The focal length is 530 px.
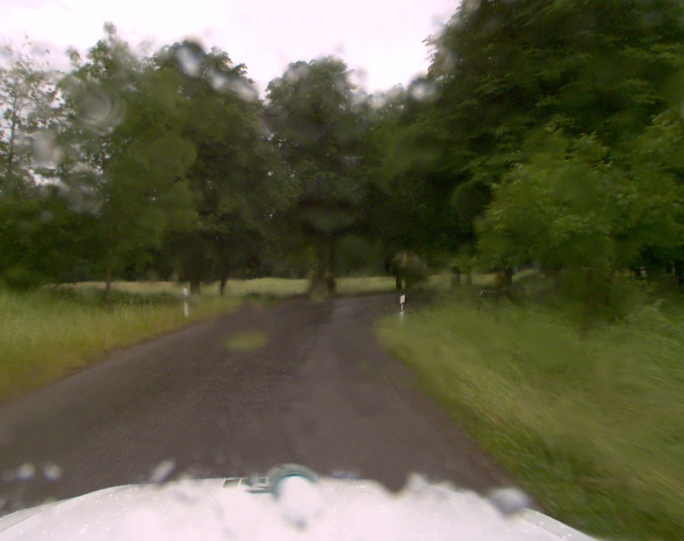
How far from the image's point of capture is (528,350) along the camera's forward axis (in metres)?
8.64

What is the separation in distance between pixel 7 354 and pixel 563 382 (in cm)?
759

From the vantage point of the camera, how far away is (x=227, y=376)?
803 cm

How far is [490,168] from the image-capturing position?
16.2 m

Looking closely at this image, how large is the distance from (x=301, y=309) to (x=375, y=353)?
11.2 metres

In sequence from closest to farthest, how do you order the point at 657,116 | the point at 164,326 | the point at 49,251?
the point at 657,116
the point at 164,326
the point at 49,251

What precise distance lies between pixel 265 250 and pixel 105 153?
12.6 meters

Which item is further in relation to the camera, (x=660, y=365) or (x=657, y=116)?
(x=657, y=116)

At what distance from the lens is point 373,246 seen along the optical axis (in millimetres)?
50453

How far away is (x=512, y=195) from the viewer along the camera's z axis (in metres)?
10.6

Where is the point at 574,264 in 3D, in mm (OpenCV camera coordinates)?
(4444, -106, 11371)

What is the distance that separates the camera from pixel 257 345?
11.4 metres

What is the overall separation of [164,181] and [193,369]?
1082 cm

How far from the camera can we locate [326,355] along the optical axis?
1071 centimetres

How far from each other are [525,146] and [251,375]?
12.2 meters

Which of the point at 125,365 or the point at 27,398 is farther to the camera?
the point at 125,365

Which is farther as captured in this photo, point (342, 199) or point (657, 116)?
point (342, 199)

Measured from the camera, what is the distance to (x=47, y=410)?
5.73 m

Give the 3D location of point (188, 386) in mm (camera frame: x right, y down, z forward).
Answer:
(-2128, 1568, 7046)

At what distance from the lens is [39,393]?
261 inches

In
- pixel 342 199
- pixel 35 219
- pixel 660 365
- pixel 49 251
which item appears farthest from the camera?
pixel 342 199

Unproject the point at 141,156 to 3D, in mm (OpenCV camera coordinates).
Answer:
(-6128, -3418, 15376)

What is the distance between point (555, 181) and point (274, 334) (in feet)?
23.1
